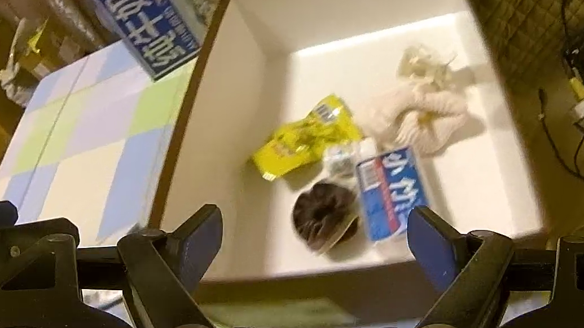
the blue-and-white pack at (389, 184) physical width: 5.1cm.
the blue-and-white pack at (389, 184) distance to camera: 32.7cm.
